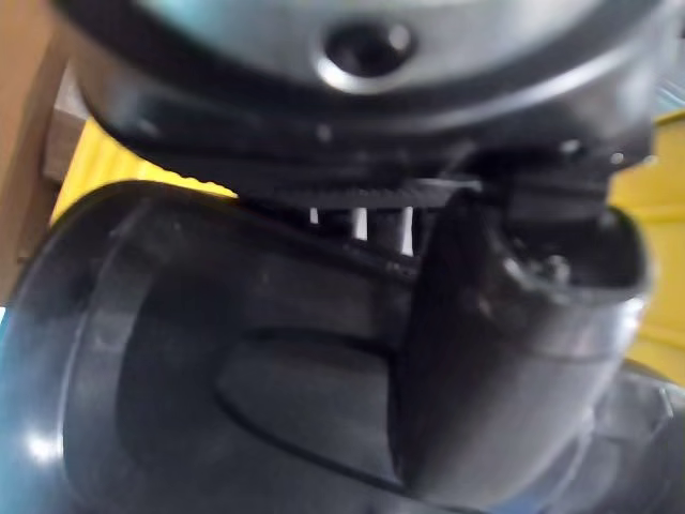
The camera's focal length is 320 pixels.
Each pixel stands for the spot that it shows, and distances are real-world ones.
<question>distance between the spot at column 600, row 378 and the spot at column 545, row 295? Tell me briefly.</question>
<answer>About 1.8 cm.</answer>
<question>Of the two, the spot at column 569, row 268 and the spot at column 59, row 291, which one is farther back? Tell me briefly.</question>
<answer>The spot at column 59, row 291, by depth.</answer>
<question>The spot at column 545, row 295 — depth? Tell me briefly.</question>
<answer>4.2 cm from the camera.</answer>
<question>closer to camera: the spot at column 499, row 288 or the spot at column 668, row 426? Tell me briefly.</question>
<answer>It's the spot at column 499, row 288.</answer>
